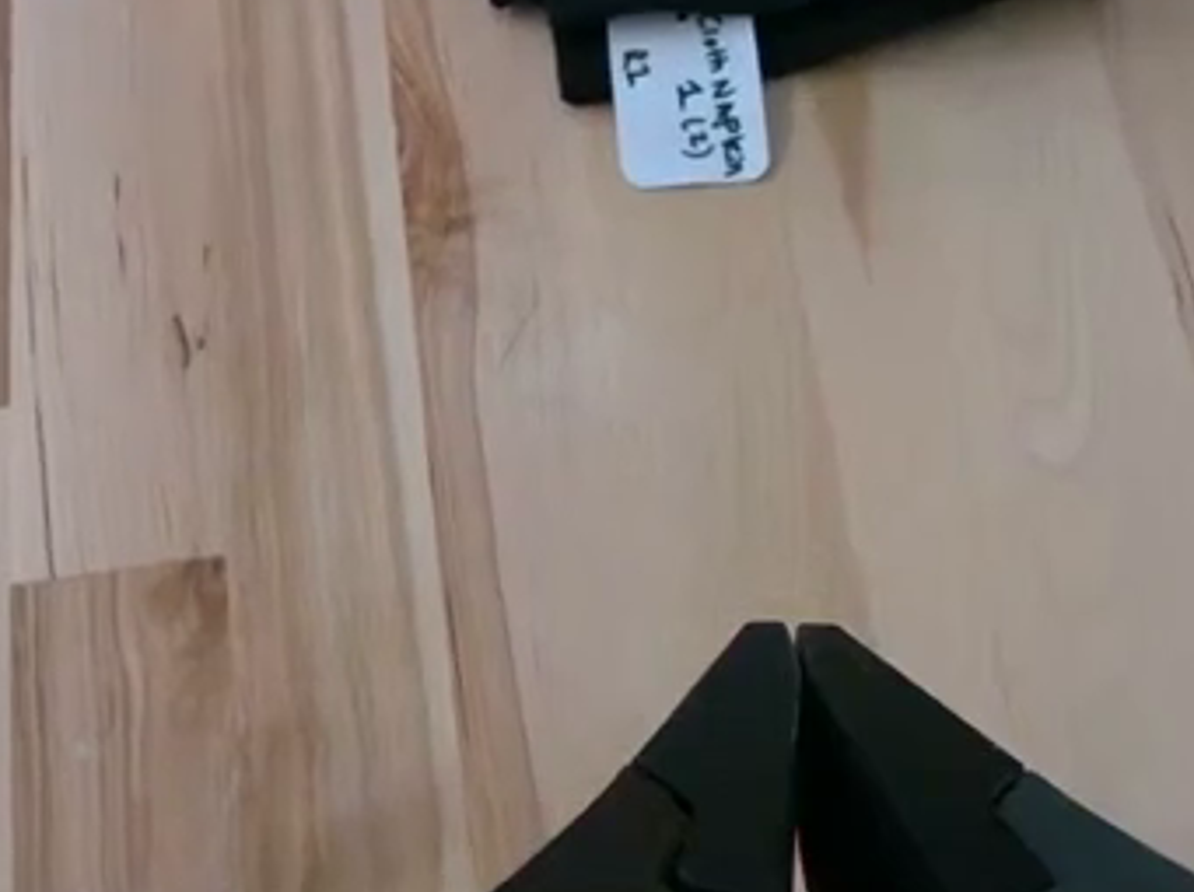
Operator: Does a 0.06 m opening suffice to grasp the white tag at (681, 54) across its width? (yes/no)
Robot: yes
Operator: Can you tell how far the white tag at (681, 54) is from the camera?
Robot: 27.1 cm
